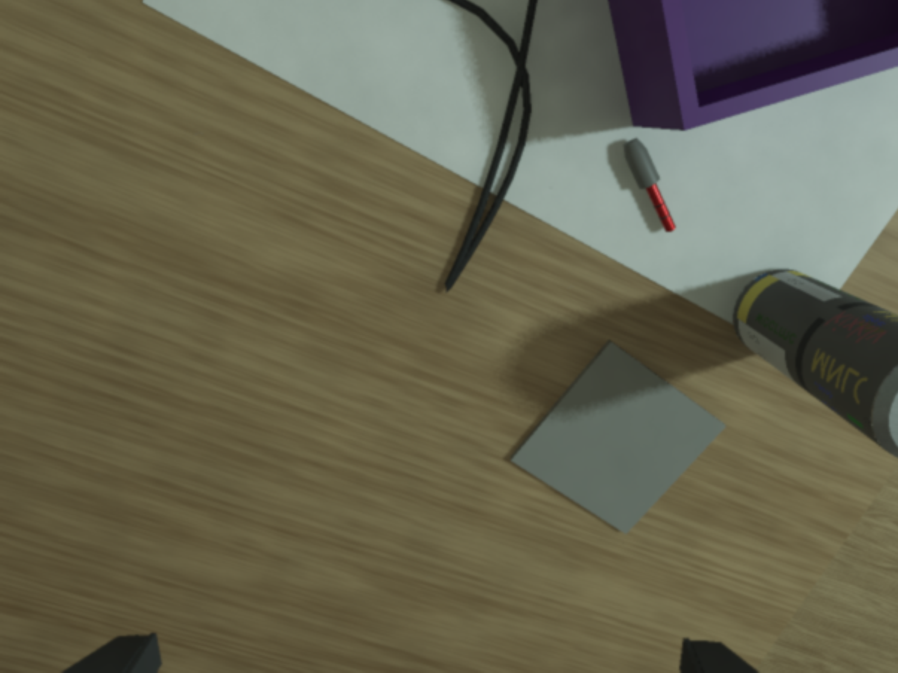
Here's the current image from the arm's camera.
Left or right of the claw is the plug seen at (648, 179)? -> right
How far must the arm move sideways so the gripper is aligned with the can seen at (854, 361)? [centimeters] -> right by 17 cm
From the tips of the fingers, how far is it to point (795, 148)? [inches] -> 13 in
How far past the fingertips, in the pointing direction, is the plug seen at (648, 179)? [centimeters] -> 26 cm
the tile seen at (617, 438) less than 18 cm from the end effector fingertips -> no
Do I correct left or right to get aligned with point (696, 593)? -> right
